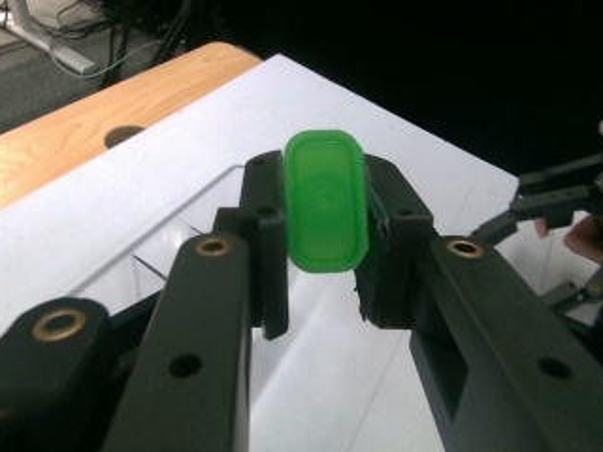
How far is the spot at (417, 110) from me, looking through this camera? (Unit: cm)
approximately 89.4 centimetres
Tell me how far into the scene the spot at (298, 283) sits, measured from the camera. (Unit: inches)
approximately 12.6 inches
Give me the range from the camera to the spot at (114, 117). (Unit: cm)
approximately 46.7 centimetres
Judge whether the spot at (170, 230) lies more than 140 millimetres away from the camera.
yes
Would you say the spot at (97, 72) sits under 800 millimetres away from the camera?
no
